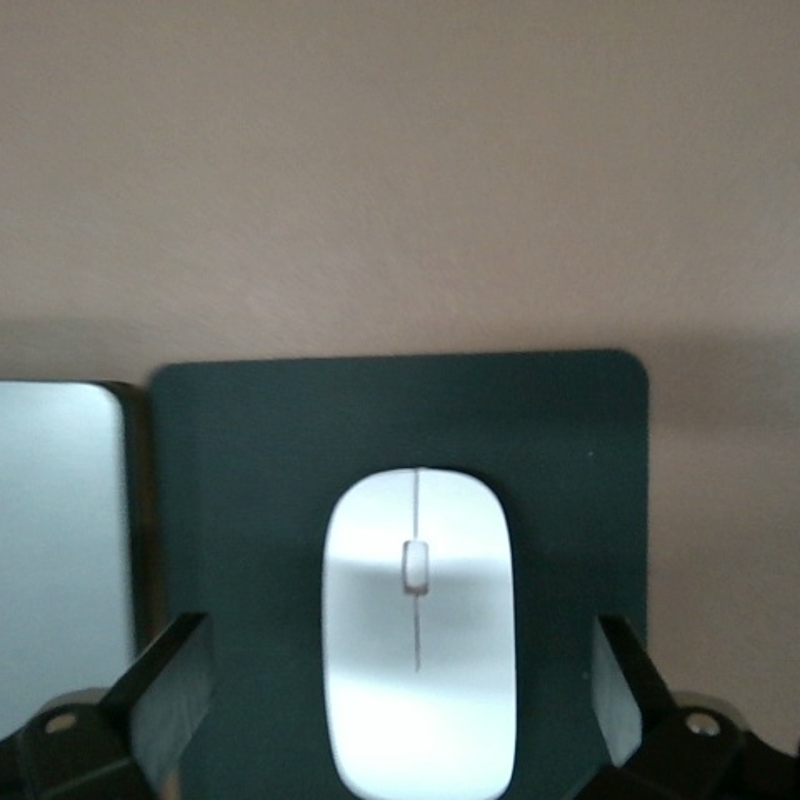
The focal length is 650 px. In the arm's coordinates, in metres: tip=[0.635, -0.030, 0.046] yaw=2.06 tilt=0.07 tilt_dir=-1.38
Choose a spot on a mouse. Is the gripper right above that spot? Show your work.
Mouse: at (417, 625)
Going straight down, the gripper lands at: (415, 608)
Gap right in the picture ≈ 0.000 m
Gap up in the picture ≈ -0.006 m
Picture right, in the arm's axes = (cos(yaw), sin(yaw)) = (cos(2.06), sin(2.06)) = (-0.470, 0.883)
Picture up, in the arm's axes = (-sin(yaw), cos(yaw)) = (-0.883, -0.470)
Move = gap right * picture right + gap up * picture up = 0.000 * (-0.470, 0.883) + (-0.006) * (-0.883, -0.470) = (0.005, 0.003) m
New position = tip + move = (0.635, -0.030) + (0.005, 0.003) = (0.640, -0.027) m
Distance to move = sqrt(0.005^2 + 0.003^2) = 0.006 m
Lined up (within 0.02 m)? 0.006 < 0.02, so yes
